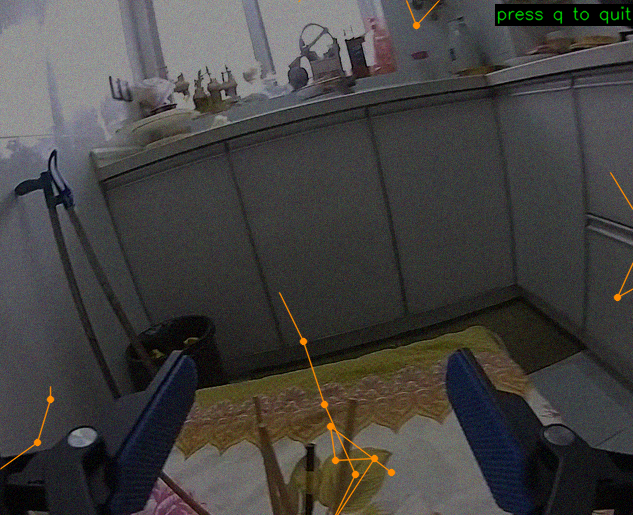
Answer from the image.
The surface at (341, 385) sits 23.5 in from the camera.
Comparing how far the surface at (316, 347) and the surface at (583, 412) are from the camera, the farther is the surface at (316, 347).
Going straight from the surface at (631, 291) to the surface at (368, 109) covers 32.6 in.
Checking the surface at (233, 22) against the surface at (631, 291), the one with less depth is the surface at (631, 291).
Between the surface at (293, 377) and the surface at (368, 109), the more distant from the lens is the surface at (368, 109).
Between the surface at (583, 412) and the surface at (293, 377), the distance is 27.1 in.
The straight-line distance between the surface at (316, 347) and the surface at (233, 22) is 57.6 in.
